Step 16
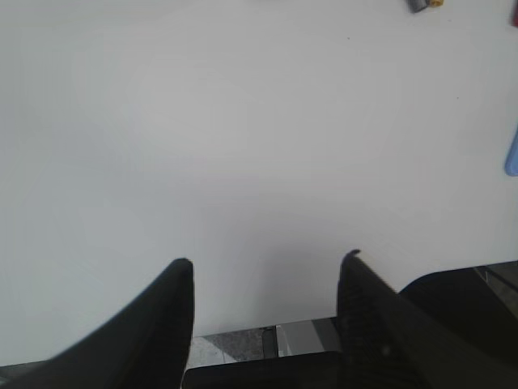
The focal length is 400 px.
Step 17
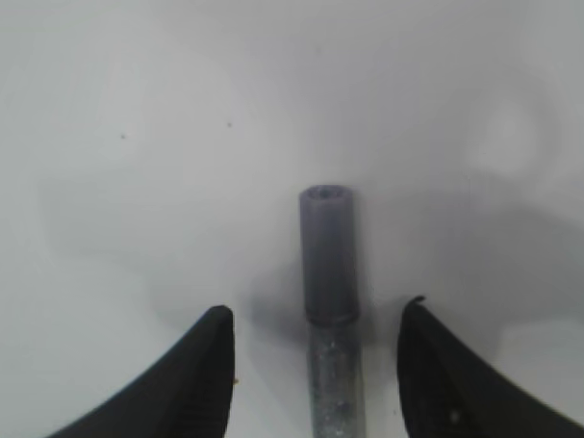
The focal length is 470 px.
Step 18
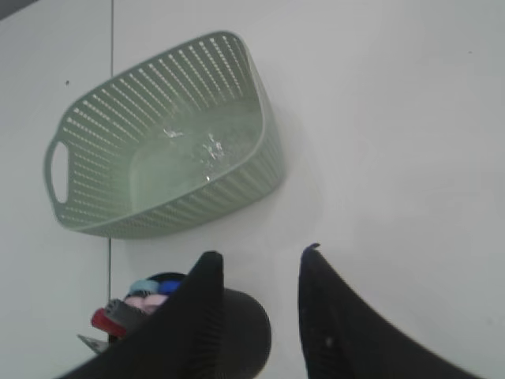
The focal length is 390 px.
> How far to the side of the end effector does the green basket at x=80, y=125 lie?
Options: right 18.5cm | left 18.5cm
left 18.5cm
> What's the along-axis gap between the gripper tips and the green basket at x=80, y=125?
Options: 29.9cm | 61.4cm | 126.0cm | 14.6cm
29.9cm
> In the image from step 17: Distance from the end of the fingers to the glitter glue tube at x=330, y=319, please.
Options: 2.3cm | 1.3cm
1.3cm
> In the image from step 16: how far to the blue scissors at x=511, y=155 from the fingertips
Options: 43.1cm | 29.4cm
29.4cm
